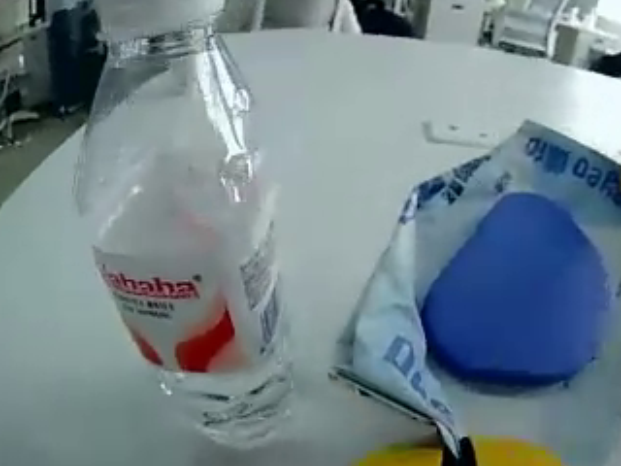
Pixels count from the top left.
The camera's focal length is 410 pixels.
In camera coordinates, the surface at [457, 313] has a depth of 17.8 cm.
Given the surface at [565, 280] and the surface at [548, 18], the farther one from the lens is the surface at [548, 18].
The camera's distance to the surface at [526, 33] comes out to 251.2 cm.
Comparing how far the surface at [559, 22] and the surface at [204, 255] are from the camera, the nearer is the surface at [204, 255].
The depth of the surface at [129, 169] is 8.9 cm.
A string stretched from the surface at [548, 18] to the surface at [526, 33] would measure 22.1 cm.
